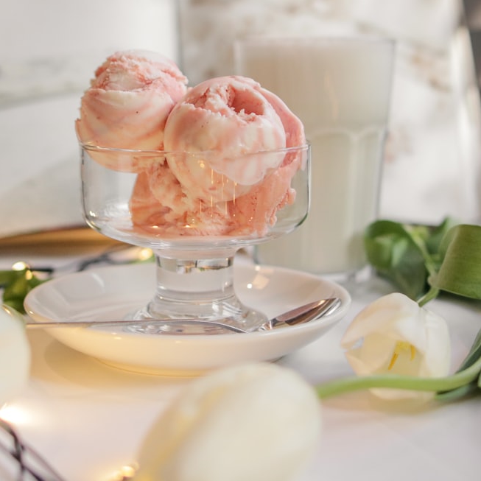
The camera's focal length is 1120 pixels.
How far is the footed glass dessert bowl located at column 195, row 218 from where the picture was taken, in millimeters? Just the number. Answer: 481
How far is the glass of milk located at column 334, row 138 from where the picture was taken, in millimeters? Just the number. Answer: 614
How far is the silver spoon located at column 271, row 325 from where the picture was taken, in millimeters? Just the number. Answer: 484
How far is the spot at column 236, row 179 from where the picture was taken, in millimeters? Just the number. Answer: 461
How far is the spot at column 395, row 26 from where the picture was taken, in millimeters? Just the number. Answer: 773
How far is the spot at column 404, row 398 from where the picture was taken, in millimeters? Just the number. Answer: 427
